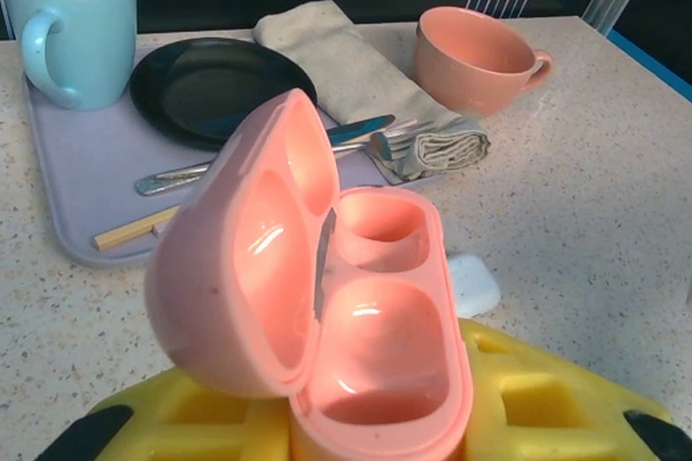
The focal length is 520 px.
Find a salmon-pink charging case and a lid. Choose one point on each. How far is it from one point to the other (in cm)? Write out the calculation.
Salmon-pink charging case: pixel (355, 336), depth ~ 6.7 cm
Lid: pixel (237, 266), depth ~ 5.4 cm
Offset in the image plane ~ 1.7 cm
Depth offset = 6.7 - 5.4 = 1.3 cm
Distance = sqrt(offset in the image plane**2 + depth offset**2) = sqrt(1.7**2 + 1.3**2) = 2.1 cm
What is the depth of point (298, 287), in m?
0.066
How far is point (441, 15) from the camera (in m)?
0.511
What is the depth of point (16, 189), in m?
0.336
